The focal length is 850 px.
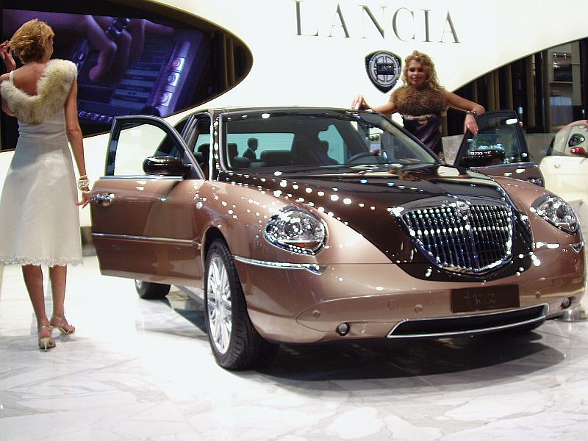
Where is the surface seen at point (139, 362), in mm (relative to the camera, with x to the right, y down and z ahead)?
(-763, 702, 4180)

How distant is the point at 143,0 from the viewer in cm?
939

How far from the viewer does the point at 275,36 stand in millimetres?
9883

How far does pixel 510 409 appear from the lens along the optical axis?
10.4 feet

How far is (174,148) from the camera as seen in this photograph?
5176 mm

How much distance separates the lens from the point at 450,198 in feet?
11.9

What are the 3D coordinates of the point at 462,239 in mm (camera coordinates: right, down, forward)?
(705, 81, 3541)

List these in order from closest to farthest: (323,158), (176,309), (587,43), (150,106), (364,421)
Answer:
1. (364,421)
2. (323,158)
3. (176,309)
4. (150,106)
5. (587,43)

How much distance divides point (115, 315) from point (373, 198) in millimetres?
2531

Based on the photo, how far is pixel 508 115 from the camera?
5664mm

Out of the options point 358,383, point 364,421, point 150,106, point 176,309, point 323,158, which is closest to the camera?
point 364,421

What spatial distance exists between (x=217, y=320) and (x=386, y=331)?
36.4 inches

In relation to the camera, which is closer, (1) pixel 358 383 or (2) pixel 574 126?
(1) pixel 358 383

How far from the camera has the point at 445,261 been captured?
3.47 metres

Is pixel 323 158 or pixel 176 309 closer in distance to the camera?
pixel 323 158

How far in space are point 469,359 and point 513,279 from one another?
0.59 meters

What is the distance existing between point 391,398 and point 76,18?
696 cm

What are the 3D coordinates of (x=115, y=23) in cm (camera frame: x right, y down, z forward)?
(-195, -216, 927)

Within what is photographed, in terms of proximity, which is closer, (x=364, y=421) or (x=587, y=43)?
(x=364, y=421)

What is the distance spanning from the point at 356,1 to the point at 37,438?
8138 millimetres

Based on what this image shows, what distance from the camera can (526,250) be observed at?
3686mm

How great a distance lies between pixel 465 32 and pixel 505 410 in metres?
8.49

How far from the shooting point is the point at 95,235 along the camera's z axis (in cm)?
515
